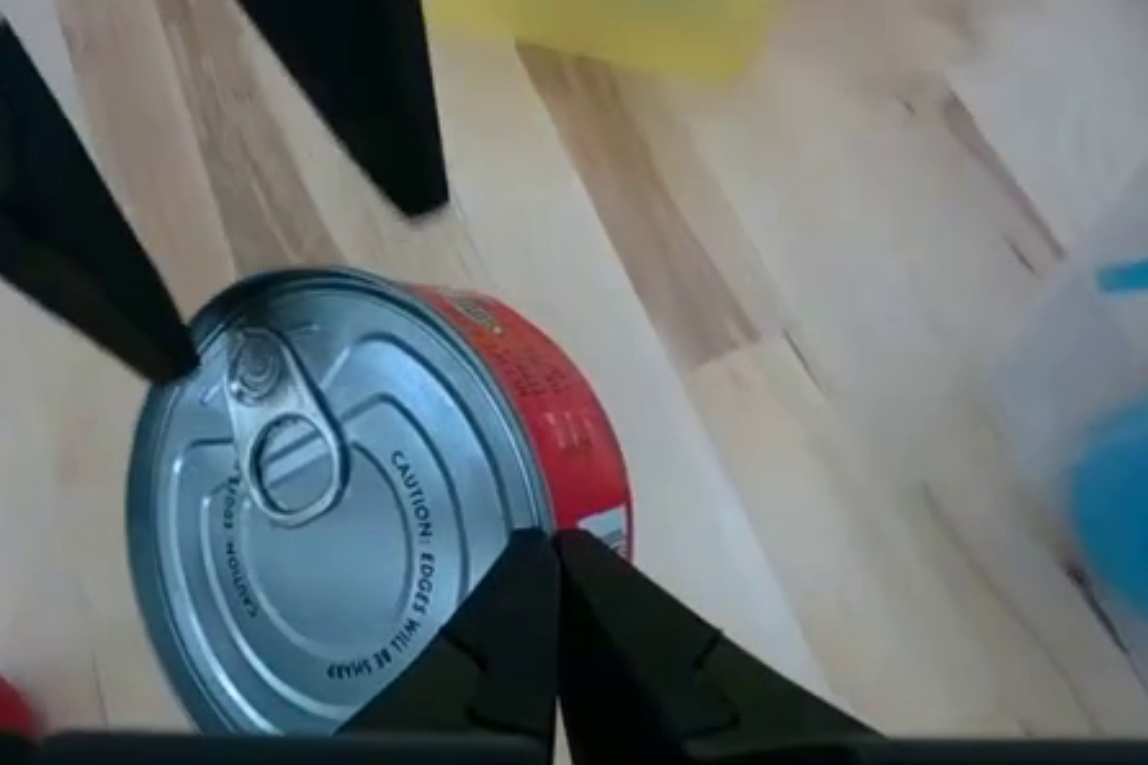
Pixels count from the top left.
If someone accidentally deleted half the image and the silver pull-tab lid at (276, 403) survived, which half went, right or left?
Right
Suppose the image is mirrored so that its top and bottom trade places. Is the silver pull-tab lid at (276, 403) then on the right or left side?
Left
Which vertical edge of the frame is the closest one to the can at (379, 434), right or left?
Left
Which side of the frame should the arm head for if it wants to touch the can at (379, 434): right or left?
Left
